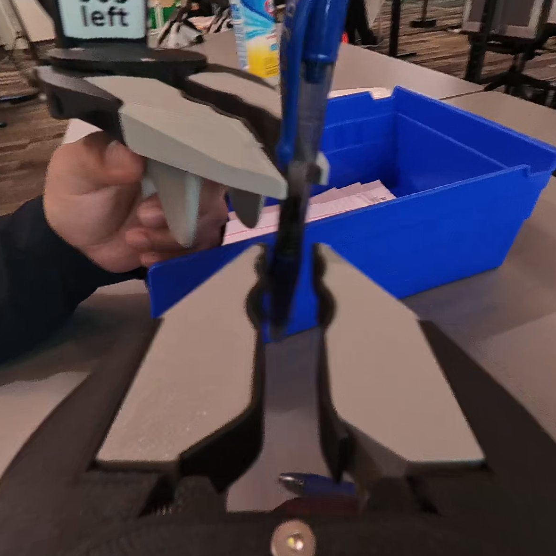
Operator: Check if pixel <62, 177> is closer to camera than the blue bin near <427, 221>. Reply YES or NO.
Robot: YES
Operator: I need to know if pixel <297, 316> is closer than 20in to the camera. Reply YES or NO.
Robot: YES
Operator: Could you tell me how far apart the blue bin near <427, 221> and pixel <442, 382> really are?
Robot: Approximately 7.7in
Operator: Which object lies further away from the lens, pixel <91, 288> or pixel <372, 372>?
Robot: Pixel <91, 288>
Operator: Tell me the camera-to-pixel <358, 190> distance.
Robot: Approximately 17.2in
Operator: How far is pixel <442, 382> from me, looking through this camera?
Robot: Approximately 3.0in
